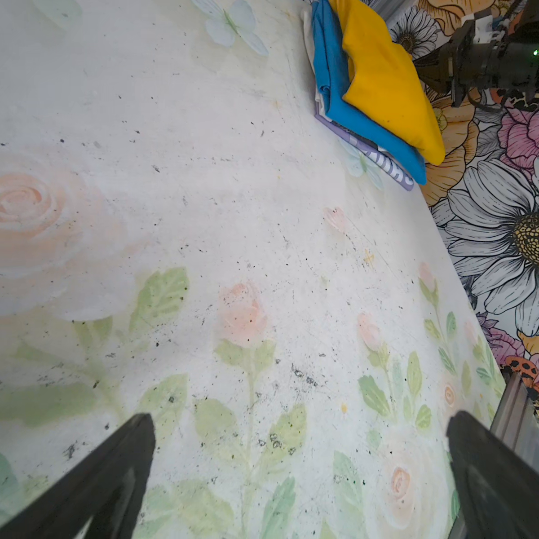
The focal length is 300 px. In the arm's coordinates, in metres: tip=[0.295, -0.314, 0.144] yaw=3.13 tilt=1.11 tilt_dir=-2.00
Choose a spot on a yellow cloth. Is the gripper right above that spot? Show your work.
Yellow cloth: pixel (386, 94)
Spot straight below the gripper: (164, 436)
Offset right in the image ≈ 0.179 m
Offset up in the image ≈ 0.362 m
Image right, in the arm's axes = (cos(yaw), sin(yaw)) = (cos(3.13), sin(3.13)) = (-1.000, 0.012)
Image up, in the arm's axes = (-sin(yaw), cos(yaw)) = (-0.012, -1.000)
Move = offset right × image right + offset up × image up = 0.179 × (-1.000, 0.012) + 0.362 × (-0.012, -1.000) = (-0.183, -0.360) m
New position = tip + move = (0.295, -0.314) + (-0.183, -0.360) = (0.112, -0.674) m
Length of the move = √((-0.183)² + (-0.360)²) = 0.404 m
Lined up (within 0.02 m)? 0.404 ≥ 0.02, so no
